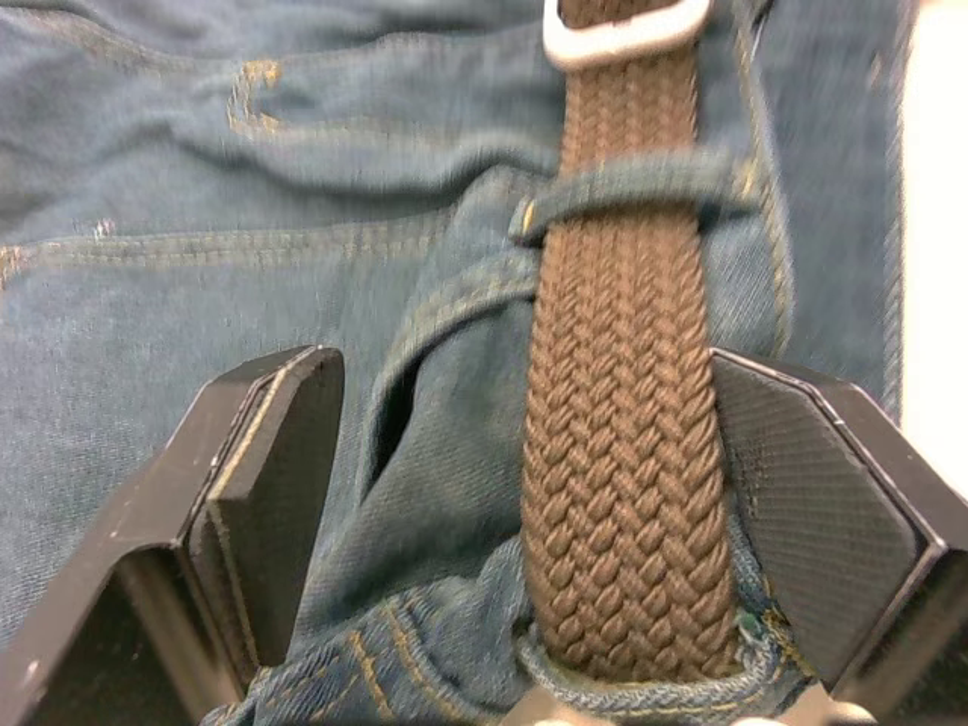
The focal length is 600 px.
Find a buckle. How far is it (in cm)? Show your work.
Location: (657, 31)
Edge pixels: (543, 35), (694, 35)
Size in pixels = 694 - 543 = 151 px
Actual size ≈ 3.6 cm
Depth = focal length · actual size / size in pixels = 600 · 3.6 / 151 = 14.3 cm
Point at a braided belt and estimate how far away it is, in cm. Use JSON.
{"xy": [623, 513], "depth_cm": 8.6}
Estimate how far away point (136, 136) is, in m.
0.22
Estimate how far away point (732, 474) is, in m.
0.09
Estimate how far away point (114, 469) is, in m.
0.16
